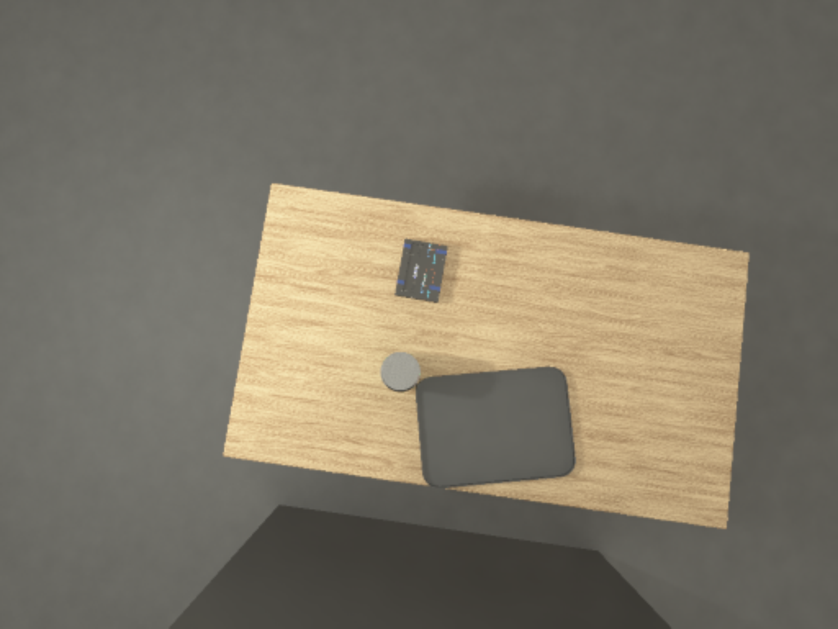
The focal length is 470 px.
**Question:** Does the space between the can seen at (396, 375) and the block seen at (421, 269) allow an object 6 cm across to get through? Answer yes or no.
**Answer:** Yes.

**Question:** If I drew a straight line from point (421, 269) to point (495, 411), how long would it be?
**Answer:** About 33 cm.

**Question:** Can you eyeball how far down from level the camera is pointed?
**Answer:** About 85°.

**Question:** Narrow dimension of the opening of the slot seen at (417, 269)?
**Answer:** About 5 cm.

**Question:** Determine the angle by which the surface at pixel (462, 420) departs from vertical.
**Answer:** About 90°.

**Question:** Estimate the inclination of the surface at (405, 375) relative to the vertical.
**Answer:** About 90°.

